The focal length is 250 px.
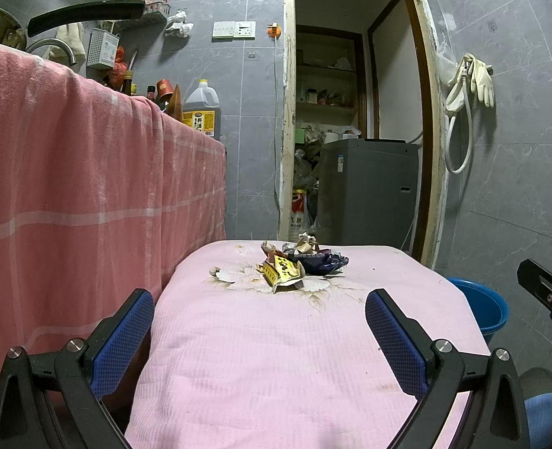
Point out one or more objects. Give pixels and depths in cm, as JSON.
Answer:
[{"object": "oil jug", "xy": [201, 110], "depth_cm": 77.3}, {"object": "red checked cloth", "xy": [51, 209], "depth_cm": 12.5}]

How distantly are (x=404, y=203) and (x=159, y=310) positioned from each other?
4.730 ft

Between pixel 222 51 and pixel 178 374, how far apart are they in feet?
3.350

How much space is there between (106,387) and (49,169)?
0.150 m

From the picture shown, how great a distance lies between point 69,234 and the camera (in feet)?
0.476

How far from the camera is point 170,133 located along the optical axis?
0.324 meters

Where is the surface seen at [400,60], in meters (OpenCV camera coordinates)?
(0.931, -1.168, 1.371)

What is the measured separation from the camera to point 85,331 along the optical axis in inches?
6.29

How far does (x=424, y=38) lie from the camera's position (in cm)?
84.1

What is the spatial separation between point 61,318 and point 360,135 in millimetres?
2321

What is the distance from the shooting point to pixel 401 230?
1.393 metres

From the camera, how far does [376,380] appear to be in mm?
173

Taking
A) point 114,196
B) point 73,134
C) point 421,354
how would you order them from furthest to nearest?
point 114,196 → point 73,134 → point 421,354

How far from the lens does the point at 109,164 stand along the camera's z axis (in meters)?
0.188

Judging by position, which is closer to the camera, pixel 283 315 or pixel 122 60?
pixel 283 315

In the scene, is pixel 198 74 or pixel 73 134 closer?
pixel 73 134

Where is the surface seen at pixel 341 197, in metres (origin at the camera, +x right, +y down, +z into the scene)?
(0.368, -0.149, 1.378)

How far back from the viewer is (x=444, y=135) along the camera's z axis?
892 mm
